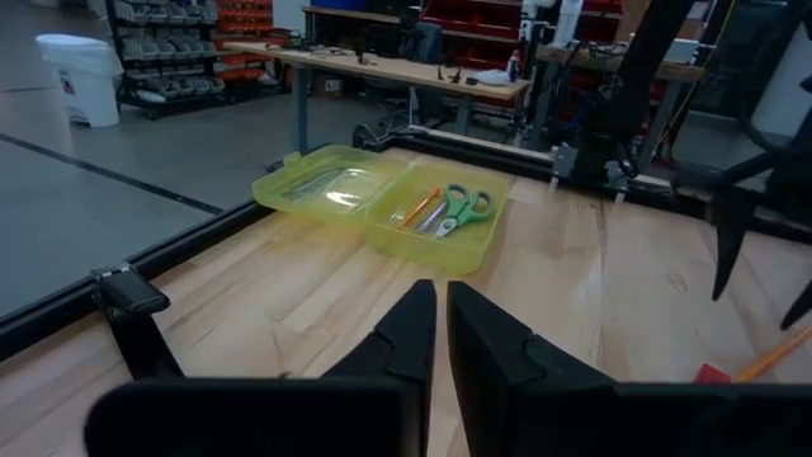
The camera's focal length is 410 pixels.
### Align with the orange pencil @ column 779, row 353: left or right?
Right

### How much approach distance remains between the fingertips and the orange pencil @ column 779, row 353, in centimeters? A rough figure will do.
Approximately 22 cm

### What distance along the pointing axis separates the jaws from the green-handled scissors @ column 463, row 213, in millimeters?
Approximately 411 mm

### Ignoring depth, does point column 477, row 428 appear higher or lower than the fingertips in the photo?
Lower

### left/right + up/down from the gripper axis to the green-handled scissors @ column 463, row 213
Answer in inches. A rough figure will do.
2 in to the right, then 4 in down

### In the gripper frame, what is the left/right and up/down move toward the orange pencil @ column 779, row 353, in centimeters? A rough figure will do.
33 cm to the right, then 18 cm down

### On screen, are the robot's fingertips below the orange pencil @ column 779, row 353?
No

